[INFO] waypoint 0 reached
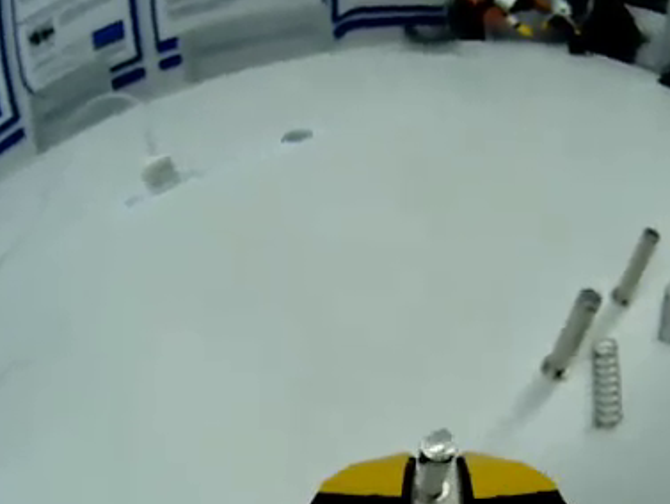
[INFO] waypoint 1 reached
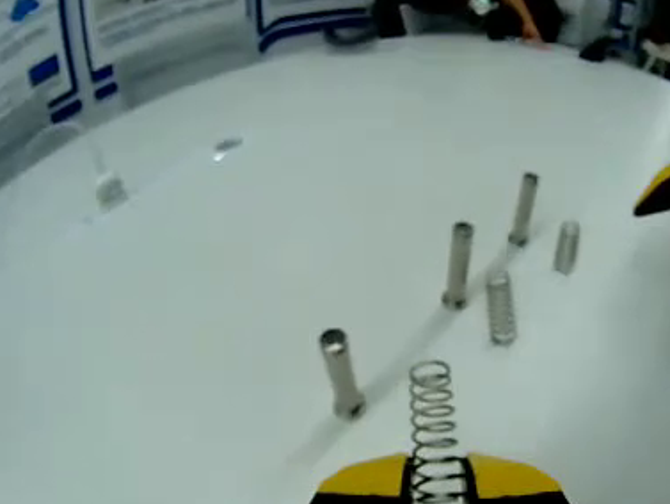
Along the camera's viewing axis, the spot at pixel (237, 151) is 18.2 in out.
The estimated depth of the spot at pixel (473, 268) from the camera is 9.9 in.
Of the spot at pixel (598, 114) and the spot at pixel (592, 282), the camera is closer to the spot at pixel (592, 282).
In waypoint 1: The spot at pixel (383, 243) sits 11.1 in from the camera.
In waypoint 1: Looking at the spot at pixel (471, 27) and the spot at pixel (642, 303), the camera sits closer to the spot at pixel (642, 303).
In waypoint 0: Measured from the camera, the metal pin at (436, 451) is 4.0 in away.
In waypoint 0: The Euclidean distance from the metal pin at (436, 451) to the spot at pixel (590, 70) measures 47.2 in.
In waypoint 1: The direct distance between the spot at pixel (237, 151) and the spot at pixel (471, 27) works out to 57.7 in.
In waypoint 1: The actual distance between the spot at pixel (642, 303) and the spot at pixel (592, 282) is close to 1.7 in.
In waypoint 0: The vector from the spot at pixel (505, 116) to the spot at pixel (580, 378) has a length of 16.5 in.
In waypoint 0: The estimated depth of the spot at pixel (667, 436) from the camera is 4.7 in.
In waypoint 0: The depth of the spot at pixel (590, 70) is 33.3 in.
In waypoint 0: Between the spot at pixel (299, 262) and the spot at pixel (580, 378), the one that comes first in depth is the spot at pixel (580, 378).
